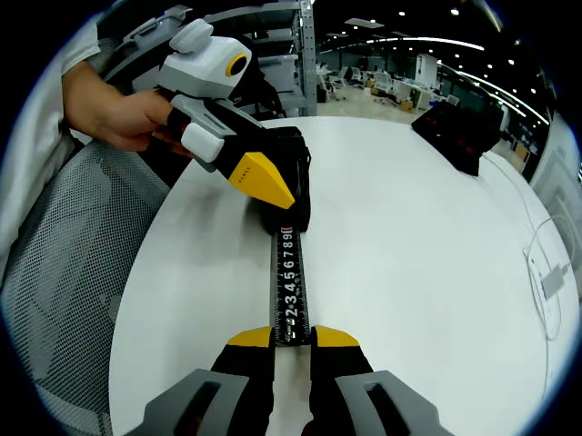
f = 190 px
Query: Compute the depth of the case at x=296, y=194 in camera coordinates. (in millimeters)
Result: 173
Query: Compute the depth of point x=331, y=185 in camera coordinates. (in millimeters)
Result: 246
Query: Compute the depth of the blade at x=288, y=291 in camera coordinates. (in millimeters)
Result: 129
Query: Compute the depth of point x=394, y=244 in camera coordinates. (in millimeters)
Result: 177
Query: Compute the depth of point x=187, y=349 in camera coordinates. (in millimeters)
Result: 121
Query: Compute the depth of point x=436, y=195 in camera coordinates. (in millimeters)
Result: 220
